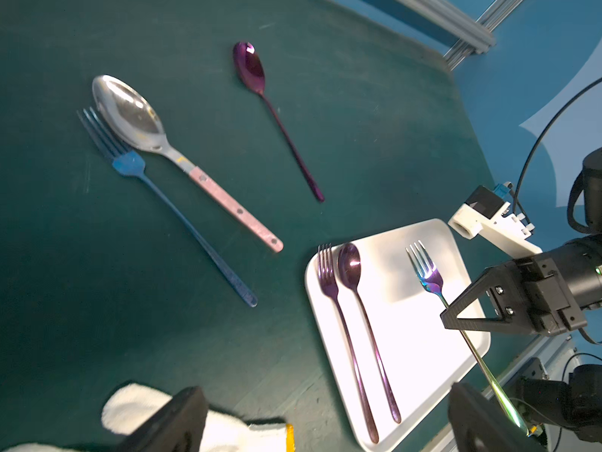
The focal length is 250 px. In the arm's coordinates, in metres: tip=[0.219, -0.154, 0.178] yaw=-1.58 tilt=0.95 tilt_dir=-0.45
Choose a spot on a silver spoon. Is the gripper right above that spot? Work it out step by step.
Silver spoon: at (133, 119)
Spot straight below the gripper: (232, 360)
Error right in the image ≈ -0.114 m
Error up in the image ≈ 0.188 m
Image right, in the arm's axes = (cos(yaw), sin(yaw)) = (cos(-1.58), sin(-1.58)) = (-0.009, -1.000)
Image up, in the arm's axes = (-sin(yaw), cos(yaw)) = (1.000, -0.009)
Move = error right × image right + error up × image up = -0.114 × (-0.009, -1.000) + 0.188 × (1.000, -0.009) = (0.189, 0.112) m
Target = tip + move = (0.219, -0.154) + (0.189, 0.112) = (0.408, -0.042) m
Length of the move = √(0.189² + 0.112²) = 0.220 m
Lined up (within 0.02 m)? 0.220 ≥ 0.02, so no
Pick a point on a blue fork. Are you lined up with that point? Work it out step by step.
Blue fork: at (127, 162)
Spot straight below the gripper: (232, 360)
Error right in the image ≈ -0.111 m
Error up in the image ≈ 0.157 m
Image right, in the arm's axes = (cos(yaw), sin(yaw)) = (cos(-1.58), sin(-1.58)) = (-0.009, -1.000)
Image up, in the arm's axes = (-sin(yaw), cos(yaw)) = (1.000, -0.009)
Move = error right × image right + error up × image up = -0.111 × (-0.009, -1.000) + 0.157 × (1.000, -0.009) = (0.158, 0.110) m
Target = tip + move = (0.219, -0.154) + (0.158, 0.110) = (0.377, -0.044) m
Length of the move = √(0.158² + 0.110²) = 0.193 m
Lined up (within 0.02 m)? 0.193 ≥ 0.02, so no
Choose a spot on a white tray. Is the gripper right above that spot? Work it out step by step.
White tray: at (426, 355)
Spot straight below the gripper: (232, 360)
Error right in the image ≈ 0.261 m
Error up in the image ≈ -0.002 m
Image right, in the arm's axes = (cos(yaw), sin(yaw)) = (cos(-1.58), sin(-1.58)) = (-0.009, -1.000)
Image up, in the arm's axes = (-sin(yaw), cos(yaw)) = (1.000, -0.009)
Move = error right × image right + error up × image up = 0.261 × (-0.009, -1.000) + (-0.002) × (1.000, -0.009) = (-0.004, -0.261) m
Target = tip + move = (0.219, -0.154) + (-0.004, -0.261) = (0.215, -0.415) m
Length of the move = √((-0.004)² + (-0.261)²) = 0.261 m
Lined up (within 0.02 m)? 0.261 ≥ 0.02, so no
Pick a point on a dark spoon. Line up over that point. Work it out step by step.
Dark spoon: at (248, 63)
Spot straight below the gripper: (232, 360)
Error right in the image ≈ -0.025 m, after correcting for the viewing angle (in raw pixels, the point is right of the landing spot)
Error up in the image ≈ 0.319 m
Image right, in the arm's axes = (cos(yaw), sin(yaw)) = (cos(-1.58), sin(-1.58)) = (-0.009, -1.000)
Image up, in the arm's axes = (-sin(yaw), cos(yaw)) = (1.000, -0.009)
Move = error right × image right + error up × image up = -0.025 × (-0.009, -1.000) + 0.319 × (1.000, -0.009) = (0.319, 0.022) m
Target = tip + move = (0.219, -0.154) + (0.319, 0.022) = (0.538, -0.132) m
Length of the move = √(0.319² + 0.022²) = 0.320 m
Lined up before the move (within 0.02 m)? 0.320 ≥ 0.02, so no
